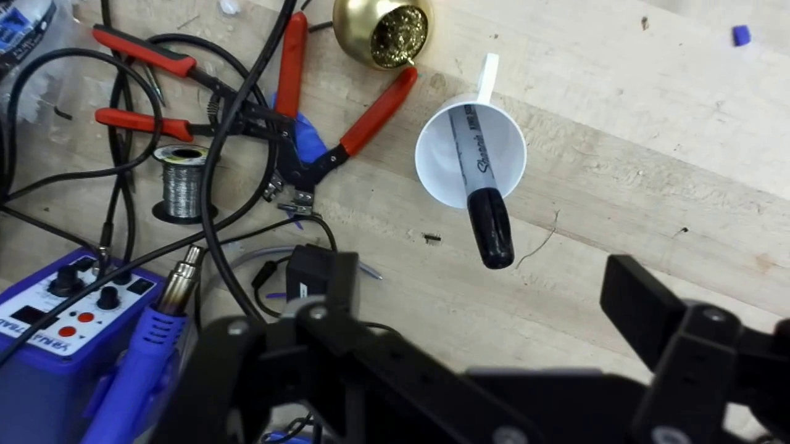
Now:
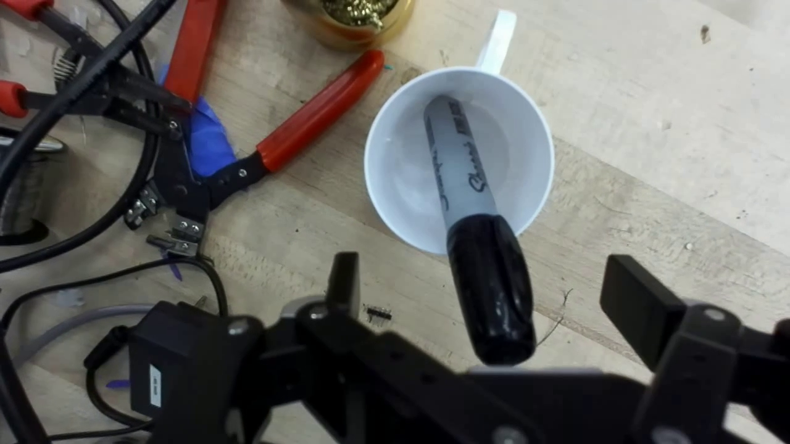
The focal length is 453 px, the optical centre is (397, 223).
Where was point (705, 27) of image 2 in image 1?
[644, 18]
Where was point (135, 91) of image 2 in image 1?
[258, 116]
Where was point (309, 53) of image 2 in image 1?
[365, 72]
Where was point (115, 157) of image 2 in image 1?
[248, 155]
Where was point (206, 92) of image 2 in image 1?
[301, 108]
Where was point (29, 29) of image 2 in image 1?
[179, 79]
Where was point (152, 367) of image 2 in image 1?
[301, 284]
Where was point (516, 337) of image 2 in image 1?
[504, 255]
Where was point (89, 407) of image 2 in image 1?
[258, 310]
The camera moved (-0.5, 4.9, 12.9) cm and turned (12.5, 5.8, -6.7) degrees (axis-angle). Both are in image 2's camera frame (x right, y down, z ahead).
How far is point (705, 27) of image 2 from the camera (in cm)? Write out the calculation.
Match in image 1: (644, 18)
Lens distortion: small
Corrected for the turn = (644, 18) rotated by (-12.5, -5.8, 6.7) degrees = (589, 158)
Parallax in y = 158 - 27 = 131 px
Pixels from centre = 158 - 223 = -65 px
Depth = (focal length * move down - pixels from centre * move ahead) / parallax = (453 * 4.9 - (-65) * 12.9) / 131 = (2219.7 - (-838.5)) / 131 = 3058.2 / 131 = 23.3 cm
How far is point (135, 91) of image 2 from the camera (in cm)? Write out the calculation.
Match in image 1: (258, 116)
Lens distortion: small
Corrected for the turn = (258, 116) rotated by (-12.5, -5.8, 6.7) degrees = (219, 197)
Parallax in y = 197 - 91 = 106 px
Pixels from centre = 197 - 223 = -26 px
Depth = (focal length * move down - pixels from centre * move ahead) / parallax = (453 * 4.9 - (-26) * 12.9) / 106 = (2219.7 - (-335.4)) / 106 = 2555.1 / 106 = 24.1 cm
